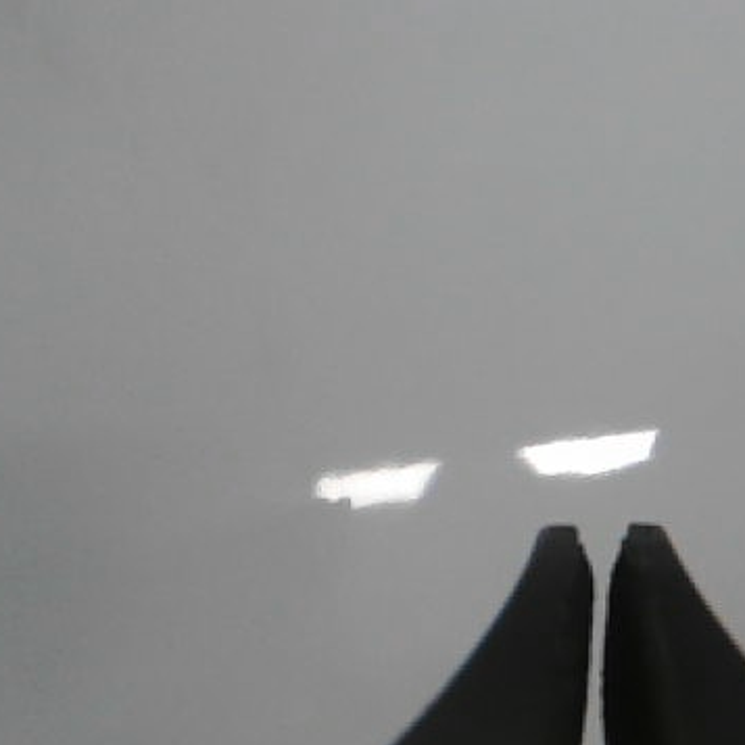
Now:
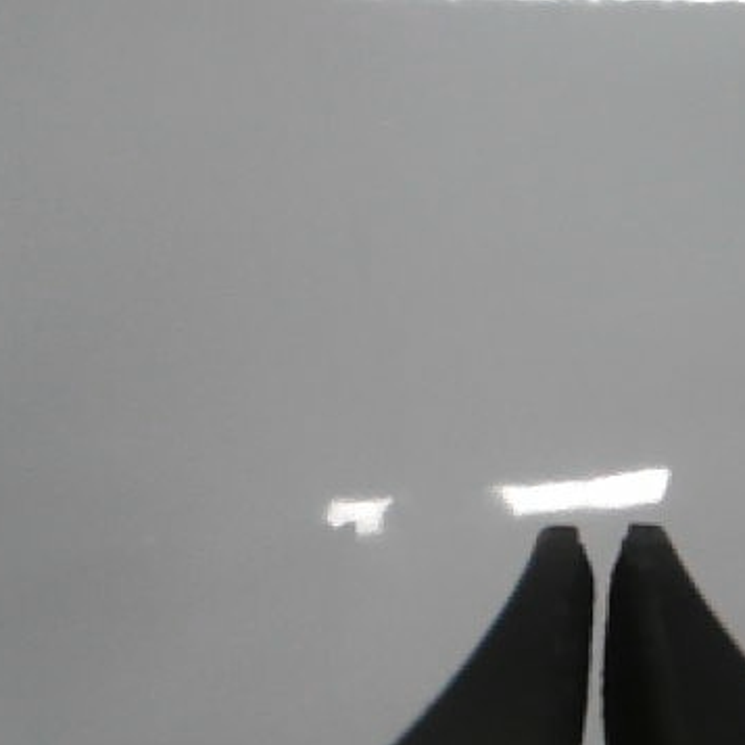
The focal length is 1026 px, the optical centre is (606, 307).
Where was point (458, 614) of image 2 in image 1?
[383, 731]
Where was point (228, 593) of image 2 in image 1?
[141, 732]
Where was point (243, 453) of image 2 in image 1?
[149, 586]
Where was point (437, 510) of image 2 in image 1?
[357, 625]
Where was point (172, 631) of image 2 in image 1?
out of view
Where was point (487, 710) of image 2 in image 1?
on the gripper
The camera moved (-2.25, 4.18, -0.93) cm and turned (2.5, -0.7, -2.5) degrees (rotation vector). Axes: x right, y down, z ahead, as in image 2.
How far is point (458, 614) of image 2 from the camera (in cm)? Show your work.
In image 1: (383, 731)
Lens distortion: small
Without the rotation = (383, 731) rotated by (-2.5, 0.7, 2.5) degrees = (372, 773)
Shift in y = 773 - 614 = 159 px
Pixels from centre = 773 - 307 = 466 px
Depth = (focal length * move down - pixels from centre * move ahead) / shift = (1026 * 4.18 - 466 * (-0.93)) / 159 = (4288.68 - (-433.38)) / 159 = 4722.06 / 159 = 29.7 cm
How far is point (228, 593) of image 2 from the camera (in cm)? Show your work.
In image 1: (141, 732)
Lens distortion: small
Without the rotation = (141, 732) rotated by (-2.5, 0.7, 2.5) degrees = (128, 762)
Shift in y = 762 - 593 = 169 px
Pixels from centre = 762 - 307 = 455 px
Depth = (focal length * move down - pixels from centre * move ahead) / shift = (1026 * 4.18 - 455 * (-0.93)) / 169 = (4288.68 - (-423.15)) / 169 = 4711.83 / 169 = 27.9 cm
